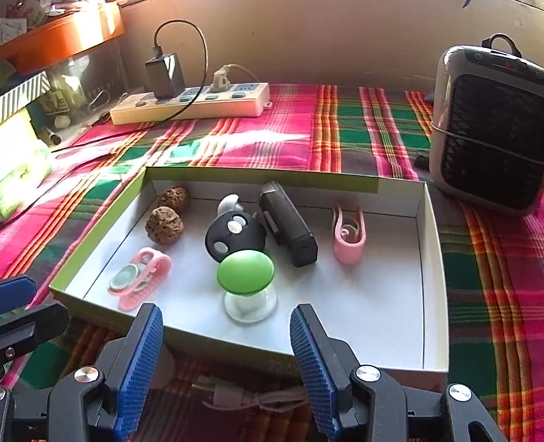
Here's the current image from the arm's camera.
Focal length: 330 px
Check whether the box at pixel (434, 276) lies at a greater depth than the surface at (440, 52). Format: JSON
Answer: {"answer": false}
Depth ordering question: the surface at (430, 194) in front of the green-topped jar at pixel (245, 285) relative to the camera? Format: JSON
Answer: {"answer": false}
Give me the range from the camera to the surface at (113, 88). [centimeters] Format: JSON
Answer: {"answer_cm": 58.4}
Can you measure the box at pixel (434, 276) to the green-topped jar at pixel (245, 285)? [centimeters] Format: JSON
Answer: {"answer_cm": 11.3}
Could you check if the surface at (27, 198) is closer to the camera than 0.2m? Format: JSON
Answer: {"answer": false}
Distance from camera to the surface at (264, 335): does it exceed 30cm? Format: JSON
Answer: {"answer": false}
